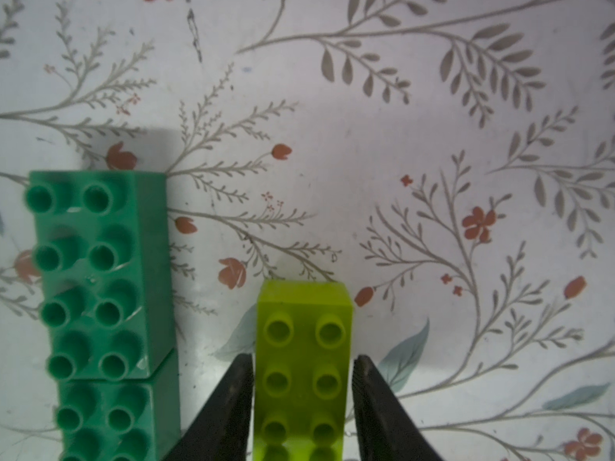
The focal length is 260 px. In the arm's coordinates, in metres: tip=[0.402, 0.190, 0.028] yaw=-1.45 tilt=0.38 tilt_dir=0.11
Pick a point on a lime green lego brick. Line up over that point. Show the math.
Lime green lego brick: at (304, 314)
Where the gripper would land: (304, 371)
Offset right in the picture ≈ 0.000 m
Offset up in the picture ≈ 0.025 m
Picture right, in the arm's axes = (cos(yaw), sin(yaw)) = (cos(-1.45), sin(-1.45)) = (0.121, -0.993)
Picture up, in the arm's axes = (-sin(yaw), cos(yaw)) = (0.993, 0.121)
Move = offset right * picture right + offset up * picture up = 0.000 * (0.121, -0.993) + 0.025 * (0.993, 0.121) = (0.025, 0.003) m
Goal = tip + move = (0.402, 0.190) + (0.025, 0.003) = (0.427, 0.193) m
Length of the move = sqrt(0.025^2 + 0.003^2) = 0.025 m
Already lined up (within 0.02 m)? 0.025 >= 0.02, so no
